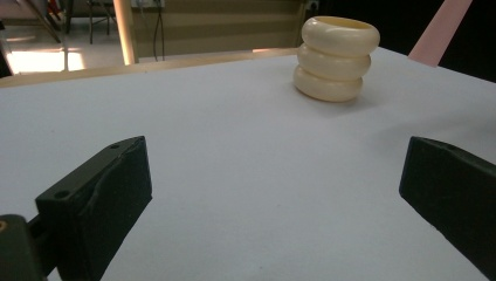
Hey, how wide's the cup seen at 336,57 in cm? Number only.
9.9
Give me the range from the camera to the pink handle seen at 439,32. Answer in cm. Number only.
26.4
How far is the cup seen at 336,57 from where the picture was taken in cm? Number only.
32.7
